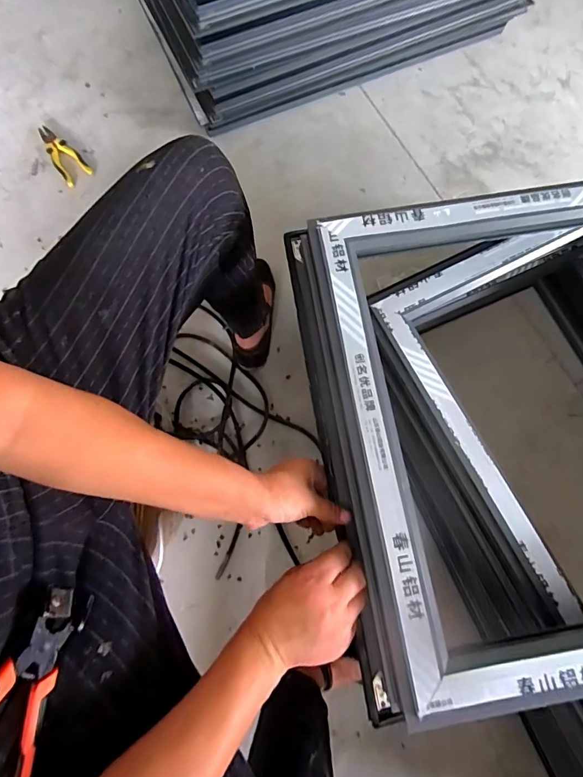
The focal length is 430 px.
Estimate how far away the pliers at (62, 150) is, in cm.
108.2
